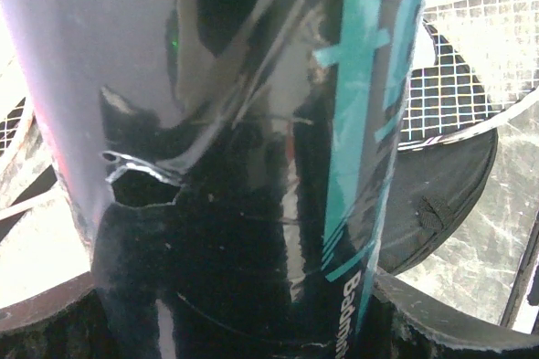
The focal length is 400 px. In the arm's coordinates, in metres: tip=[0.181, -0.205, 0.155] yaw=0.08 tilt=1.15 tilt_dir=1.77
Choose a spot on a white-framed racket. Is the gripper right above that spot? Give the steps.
White-framed racket: at (498, 38)
Where the gripper would land: (248, 247)
Gap right in the image ≈ 0.140 m
Gap up in the image ≈ 0.161 m
Image right, in the arm's axes = (cos(yaw), sin(yaw)) = (cos(0.08), sin(0.08)) = (0.997, 0.080)
Image up, in the arm's axes = (-sin(yaw), cos(yaw)) = (-0.080, 0.997)
Move = gap right × image right + gap up × image up = 0.140 × (0.997, 0.080) + 0.161 × (-0.080, 0.997) = (0.127, 0.172) m
New position = tip + move = (0.181, -0.205) + (0.127, 0.172) = (0.308, -0.033) m
Length of the move = √(0.127² + 0.172²) = 0.214 m
Lined up (within 0.02 m)? 0.214 ≥ 0.02, so no
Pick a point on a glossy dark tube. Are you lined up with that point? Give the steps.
Glossy dark tube: at (218, 90)
Where the gripper would land: (248, 247)
Gap right in the image ≈ 0.026 m (measured parallel to the ground, though from here the point appears left of the landing spot)
Gap up in the image ≈ 0.008 m
Image right, in the arm's axes = (cos(yaw), sin(yaw)) = (cos(0.08), sin(0.08)) = (0.997, 0.080)
Image up, in the arm's axes = (-sin(yaw), cos(yaw)) = (-0.080, 0.997)
Move = gap right × image right + gap up × image up = 0.026 × (0.997, 0.080) + 0.008 × (-0.080, 0.997) = (0.025, 0.010) m
New position = tip + move = (0.181, -0.205) + (0.025, 0.010) = (0.206, -0.195) m
Length of the move = √(0.025² + 0.010²) = 0.027 m
Lined up (within 0.02 m)? 0.027 ≥ 0.02, so no
